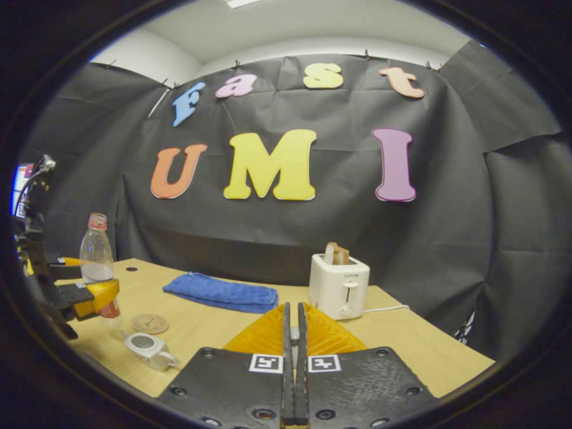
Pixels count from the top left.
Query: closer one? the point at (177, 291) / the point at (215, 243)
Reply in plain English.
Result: In the comparison between the point at (177, 291) and the point at (215, 243), the closer to the camera is the point at (177, 291).
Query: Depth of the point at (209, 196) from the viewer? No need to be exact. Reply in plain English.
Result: From the viewpoint of this photo, the point at (209, 196) is 72cm away.
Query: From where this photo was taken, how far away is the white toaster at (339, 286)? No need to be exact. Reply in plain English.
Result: Along the camera's viewing axis, the white toaster at (339, 286) is 39cm out.
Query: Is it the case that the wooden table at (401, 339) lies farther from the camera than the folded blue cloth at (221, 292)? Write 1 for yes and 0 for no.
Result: 0
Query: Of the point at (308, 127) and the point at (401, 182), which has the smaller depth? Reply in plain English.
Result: Of the point at (308, 127) and the point at (401, 182), the one in front from the camera's view is the point at (401, 182).
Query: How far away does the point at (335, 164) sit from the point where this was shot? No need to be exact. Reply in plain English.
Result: The range from the camera to the point at (335, 164) is 62cm.
